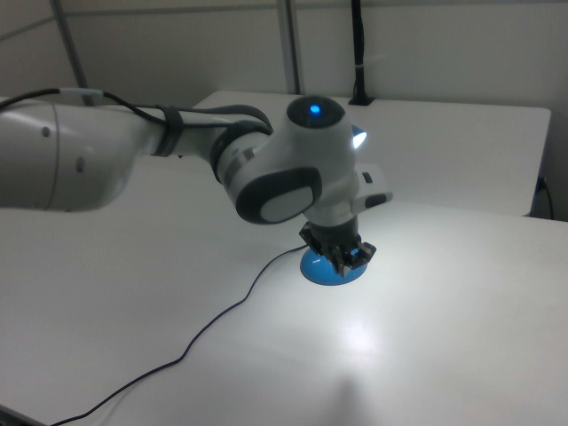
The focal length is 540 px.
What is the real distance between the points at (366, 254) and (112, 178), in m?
0.425
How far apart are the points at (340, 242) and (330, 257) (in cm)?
9.0
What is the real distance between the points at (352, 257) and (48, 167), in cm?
51.2
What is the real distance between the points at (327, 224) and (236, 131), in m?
0.182
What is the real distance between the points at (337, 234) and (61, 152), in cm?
40.9
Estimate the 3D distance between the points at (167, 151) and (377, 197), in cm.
29.1
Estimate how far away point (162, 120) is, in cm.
65.6
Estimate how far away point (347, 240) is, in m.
0.801
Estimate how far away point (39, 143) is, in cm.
49.5
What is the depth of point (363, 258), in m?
0.827
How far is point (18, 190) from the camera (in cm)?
49.9
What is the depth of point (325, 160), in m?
0.658
